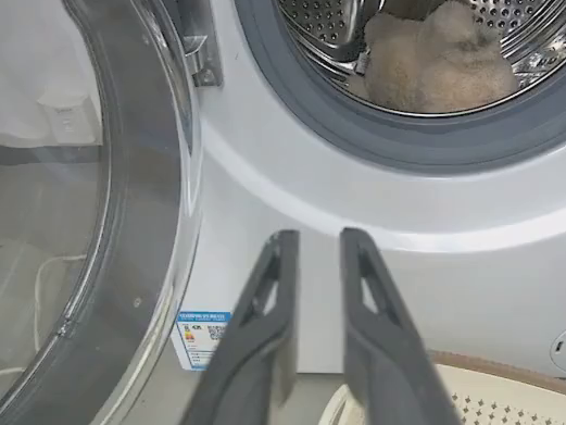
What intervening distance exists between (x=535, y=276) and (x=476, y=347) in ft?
0.401

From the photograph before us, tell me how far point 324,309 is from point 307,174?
0.161 m

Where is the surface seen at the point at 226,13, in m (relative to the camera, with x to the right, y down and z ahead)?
(-0.044, -0.154, 0.418)

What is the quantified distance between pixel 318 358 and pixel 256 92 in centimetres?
33.6

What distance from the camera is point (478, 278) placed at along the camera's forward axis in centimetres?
52.4

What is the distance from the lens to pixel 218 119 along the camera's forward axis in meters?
0.474

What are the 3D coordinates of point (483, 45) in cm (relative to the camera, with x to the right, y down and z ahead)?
(20.9, -17.4, 53.8)

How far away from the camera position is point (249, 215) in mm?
512

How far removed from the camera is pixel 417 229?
0.515 metres

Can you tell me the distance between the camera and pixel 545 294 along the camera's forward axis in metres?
0.526

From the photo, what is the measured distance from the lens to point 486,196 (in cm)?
48.3

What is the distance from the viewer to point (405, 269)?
529mm

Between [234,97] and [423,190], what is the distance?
0.631ft

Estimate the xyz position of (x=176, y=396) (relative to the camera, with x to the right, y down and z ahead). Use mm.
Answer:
(-134, 233, 682)

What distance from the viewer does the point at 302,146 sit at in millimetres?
483

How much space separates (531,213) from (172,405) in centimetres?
47.9

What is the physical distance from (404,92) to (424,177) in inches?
8.11

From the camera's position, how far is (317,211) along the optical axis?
1.697ft
